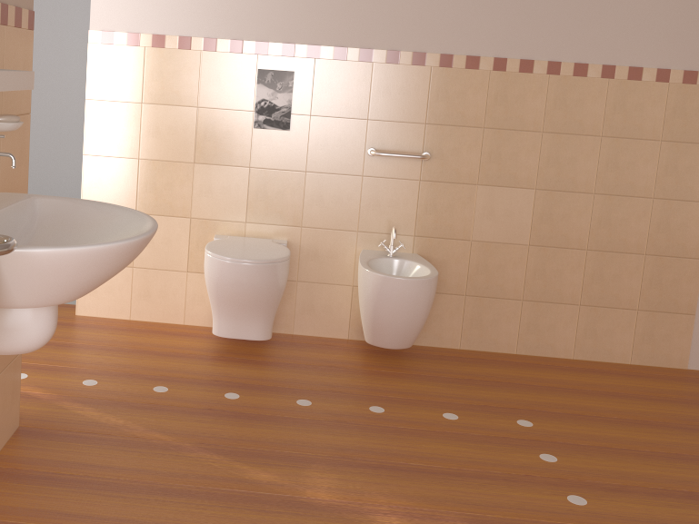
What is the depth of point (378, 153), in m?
3.714
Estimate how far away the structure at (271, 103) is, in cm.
378.0
